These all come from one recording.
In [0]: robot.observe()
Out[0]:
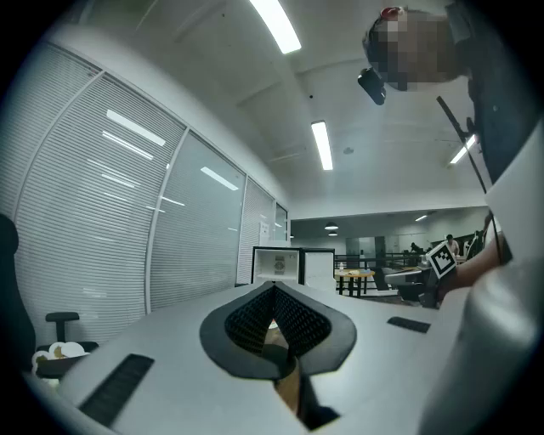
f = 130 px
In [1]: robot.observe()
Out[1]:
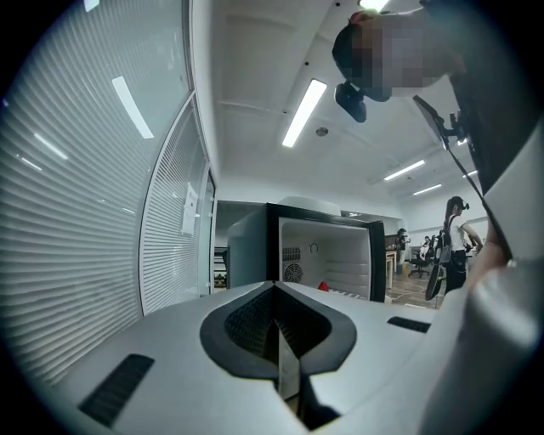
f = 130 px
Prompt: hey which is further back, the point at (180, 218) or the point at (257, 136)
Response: The point at (257, 136)

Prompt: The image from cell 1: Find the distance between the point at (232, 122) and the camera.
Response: 2.1 m

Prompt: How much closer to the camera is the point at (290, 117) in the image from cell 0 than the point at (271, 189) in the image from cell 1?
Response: 1.0 m

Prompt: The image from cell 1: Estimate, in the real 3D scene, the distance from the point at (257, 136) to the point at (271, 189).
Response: 1.3 m

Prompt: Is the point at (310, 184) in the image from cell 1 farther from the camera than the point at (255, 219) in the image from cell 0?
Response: Yes

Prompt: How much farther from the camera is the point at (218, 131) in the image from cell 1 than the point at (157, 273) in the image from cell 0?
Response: 1.1 m

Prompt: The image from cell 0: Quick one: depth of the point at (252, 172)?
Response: 2.2 m

